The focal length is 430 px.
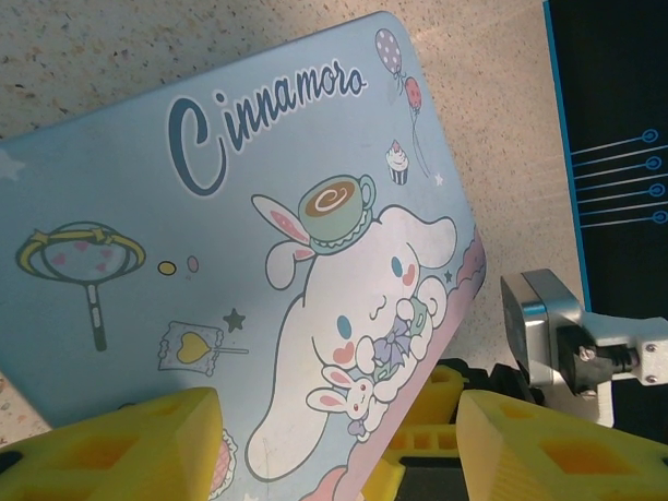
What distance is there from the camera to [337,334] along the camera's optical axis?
0.431 feet

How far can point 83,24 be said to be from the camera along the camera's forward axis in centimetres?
15.7

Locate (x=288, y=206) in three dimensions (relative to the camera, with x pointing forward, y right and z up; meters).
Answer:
(0.122, -0.013, 0.012)

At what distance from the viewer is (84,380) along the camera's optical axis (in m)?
0.083

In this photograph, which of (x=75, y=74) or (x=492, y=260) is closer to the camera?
(x=75, y=74)

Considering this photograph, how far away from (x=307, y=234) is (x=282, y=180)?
0.057 feet

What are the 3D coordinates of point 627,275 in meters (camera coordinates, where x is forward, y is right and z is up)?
(0.609, 0.423, -0.036)

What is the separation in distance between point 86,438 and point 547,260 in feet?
1.696

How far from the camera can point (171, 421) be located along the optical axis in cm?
7.3

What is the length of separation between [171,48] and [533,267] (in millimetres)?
412

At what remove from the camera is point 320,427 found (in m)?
0.124

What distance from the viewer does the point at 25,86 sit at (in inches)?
5.58

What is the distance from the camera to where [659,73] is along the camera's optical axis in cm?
56.0

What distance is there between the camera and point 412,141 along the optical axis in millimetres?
167

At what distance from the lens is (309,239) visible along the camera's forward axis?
12.7cm

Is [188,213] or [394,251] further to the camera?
[394,251]

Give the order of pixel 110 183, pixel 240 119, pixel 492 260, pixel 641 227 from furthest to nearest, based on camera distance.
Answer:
pixel 641 227 → pixel 492 260 → pixel 240 119 → pixel 110 183

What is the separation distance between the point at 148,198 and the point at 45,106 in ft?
0.283

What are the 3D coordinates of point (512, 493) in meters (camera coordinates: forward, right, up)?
(0.066, 0.028, -0.038)

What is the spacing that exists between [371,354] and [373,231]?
4.1 cm

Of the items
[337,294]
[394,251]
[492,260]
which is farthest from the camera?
[492,260]

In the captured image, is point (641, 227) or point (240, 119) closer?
point (240, 119)

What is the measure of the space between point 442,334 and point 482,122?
0.298 m
